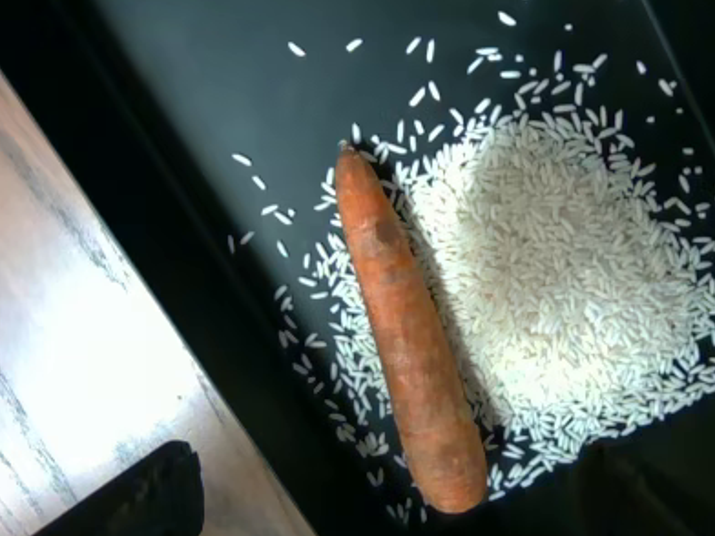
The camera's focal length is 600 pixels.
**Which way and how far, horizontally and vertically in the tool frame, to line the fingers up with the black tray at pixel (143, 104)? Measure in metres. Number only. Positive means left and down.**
[+0.083, -0.031]

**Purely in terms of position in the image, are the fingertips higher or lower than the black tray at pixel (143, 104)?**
lower

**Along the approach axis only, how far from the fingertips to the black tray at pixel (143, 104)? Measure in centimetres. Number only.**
13.6

